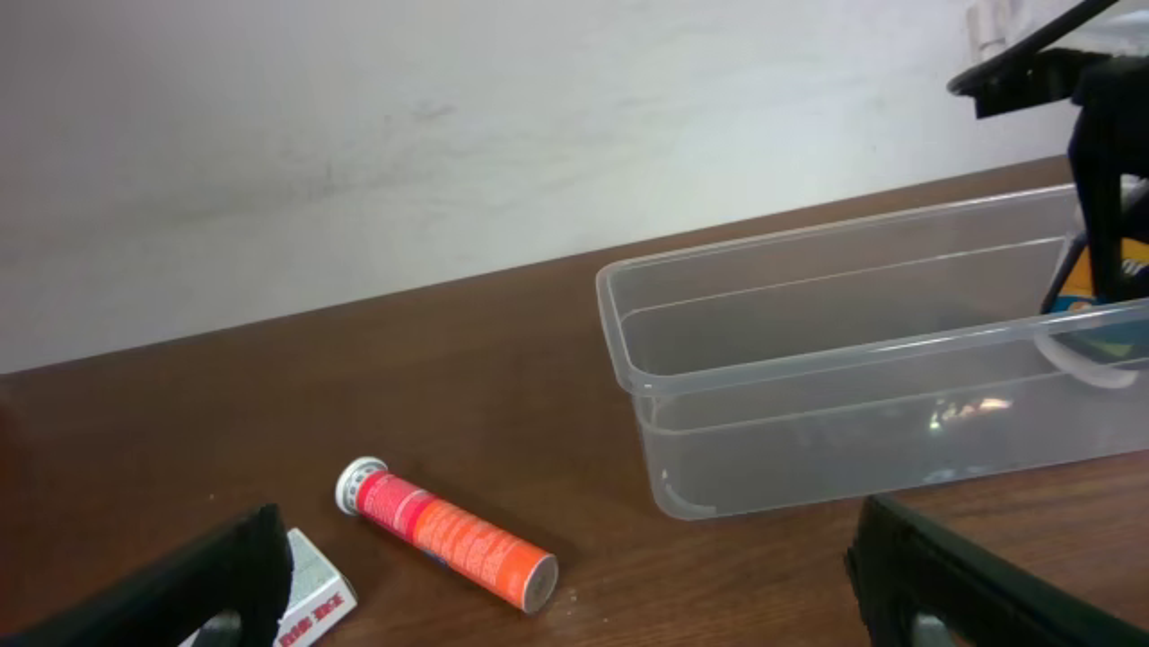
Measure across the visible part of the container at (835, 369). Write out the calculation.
Real size ≈ 14.9 cm
Opposite edges: (860, 220), (904, 488)
Size in the image = √((904 - 860)² + (488 - 220)²) = 272 px
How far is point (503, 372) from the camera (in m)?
0.450
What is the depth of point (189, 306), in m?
0.602
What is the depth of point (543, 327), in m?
0.503
